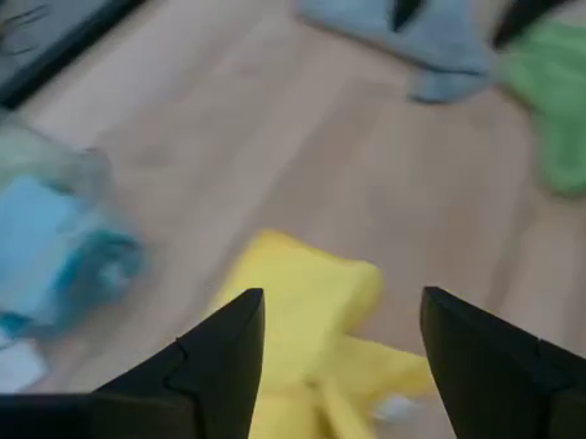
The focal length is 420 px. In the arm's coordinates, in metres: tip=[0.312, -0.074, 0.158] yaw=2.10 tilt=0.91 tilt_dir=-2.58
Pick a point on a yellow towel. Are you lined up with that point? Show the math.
Yellow towel: pixel (333, 373)
Spot straight below the gripper: (336, 403)
Gap right in the image ≈ -0.002 m
Gap up in the image ≈ 0.017 m
Image right, in the arm's axes = (cos(yaw), sin(yaw)) = (cos(2.10), sin(2.10)) = (-0.505, 0.863)
Image up, in the arm's axes = (-sin(yaw), cos(yaw)) = (-0.863, -0.505)
Move = gap right × image right + gap up × image up = -0.002 × (-0.505, 0.863) + 0.017 × (-0.863, -0.505) = (-0.014, -0.010) m
New position = tip + move = (0.312, -0.074) + (-0.014, -0.010) = (0.298, -0.084) m
Length of the move = √((-0.014)² + (-0.010)²) = 0.017 m
Lined up (within 0.02 m)? 0.017 < 0.02, so yes
